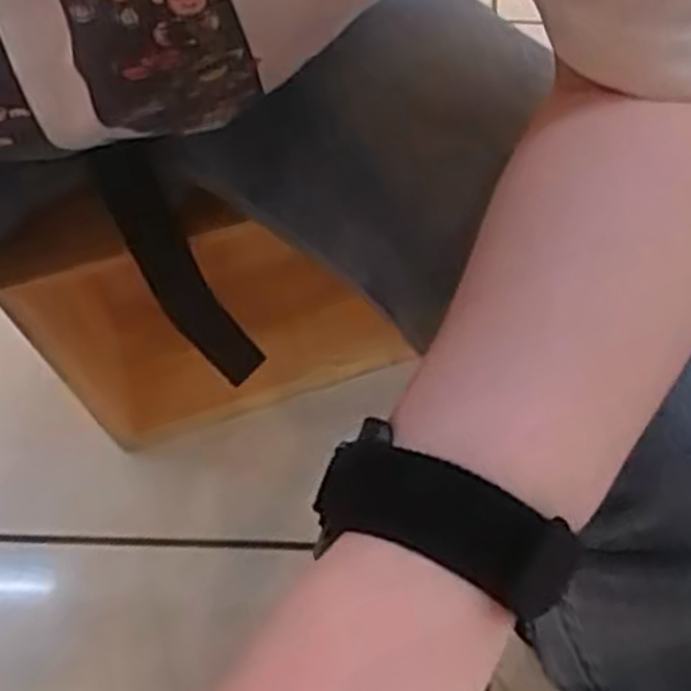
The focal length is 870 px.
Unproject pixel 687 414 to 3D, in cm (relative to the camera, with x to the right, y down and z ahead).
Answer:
(10.1, 2.0, 25.0)

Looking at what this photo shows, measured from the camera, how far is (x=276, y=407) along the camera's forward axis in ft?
2.570

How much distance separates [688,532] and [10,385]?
0.637m

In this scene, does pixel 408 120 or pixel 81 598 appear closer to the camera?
pixel 408 120

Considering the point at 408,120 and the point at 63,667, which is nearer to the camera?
the point at 408,120

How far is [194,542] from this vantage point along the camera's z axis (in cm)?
75.9

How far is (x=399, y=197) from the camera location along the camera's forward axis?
13.77 inches

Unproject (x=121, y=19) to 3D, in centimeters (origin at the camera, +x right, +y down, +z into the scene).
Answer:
(-6.0, -9.0, 23.8)

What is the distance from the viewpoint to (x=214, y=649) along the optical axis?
73.0cm

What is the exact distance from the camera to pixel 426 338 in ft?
1.129

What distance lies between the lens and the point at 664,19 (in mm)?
215

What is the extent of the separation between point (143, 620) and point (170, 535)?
6.1 centimetres

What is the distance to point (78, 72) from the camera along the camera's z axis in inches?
10.09

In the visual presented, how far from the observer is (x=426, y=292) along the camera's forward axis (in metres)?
0.340

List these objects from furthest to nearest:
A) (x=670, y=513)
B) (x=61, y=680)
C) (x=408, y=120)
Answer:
1. (x=61, y=680)
2. (x=408, y=120)
3. (x=670, y=513)

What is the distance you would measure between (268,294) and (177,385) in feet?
0.352

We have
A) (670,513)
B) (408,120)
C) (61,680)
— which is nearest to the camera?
(670,513)

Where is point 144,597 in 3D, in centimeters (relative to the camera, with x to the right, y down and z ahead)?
(-14.4, 18.3, 74.8)

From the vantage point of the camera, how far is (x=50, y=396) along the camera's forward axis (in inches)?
30.99

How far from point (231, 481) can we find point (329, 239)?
0.414 meters

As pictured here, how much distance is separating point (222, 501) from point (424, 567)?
1.907 feet

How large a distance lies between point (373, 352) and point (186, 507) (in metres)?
0.191
